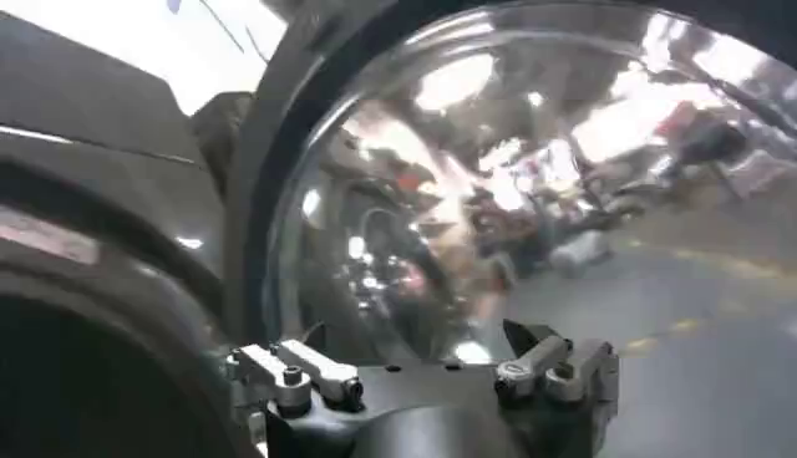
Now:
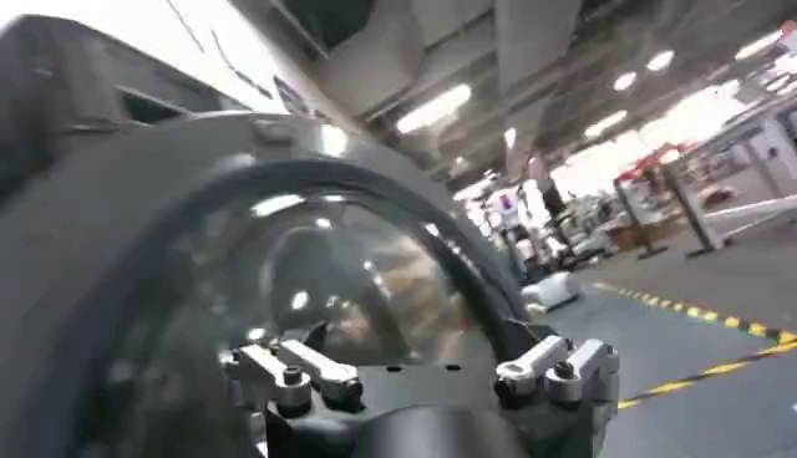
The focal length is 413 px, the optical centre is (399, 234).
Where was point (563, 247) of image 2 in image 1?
[594, 207]
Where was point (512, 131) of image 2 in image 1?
[535, 95]
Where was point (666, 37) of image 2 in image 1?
out of view
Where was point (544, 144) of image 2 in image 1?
[570, 105]
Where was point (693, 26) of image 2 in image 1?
out of view
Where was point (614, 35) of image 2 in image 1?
out of view
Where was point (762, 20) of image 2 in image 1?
out of view
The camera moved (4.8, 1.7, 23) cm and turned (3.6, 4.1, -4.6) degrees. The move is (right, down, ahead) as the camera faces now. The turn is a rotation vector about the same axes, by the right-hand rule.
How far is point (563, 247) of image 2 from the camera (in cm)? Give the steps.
Match in image 1: (594, 207)
Lens distortion: small
Without the rotation = (594, 207) rotated by (-3.6, -4.1, 4.6) degrees = (559, 247)
Parallax in x = 559 - 563 = -4 px, too small to triangulate
Depth ≈ 490.9 cm
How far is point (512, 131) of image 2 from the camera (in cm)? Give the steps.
Match in image 1: (535, 95)
Lens distortion: small
Without the rotation = (535, 95) rotated by (-3.6, -4.1, 4.6) degrees = (510, 136)
Parallax in y = 136 - 131 = 5 px, too small to triangulate
Depth ≈ 704.4 cm
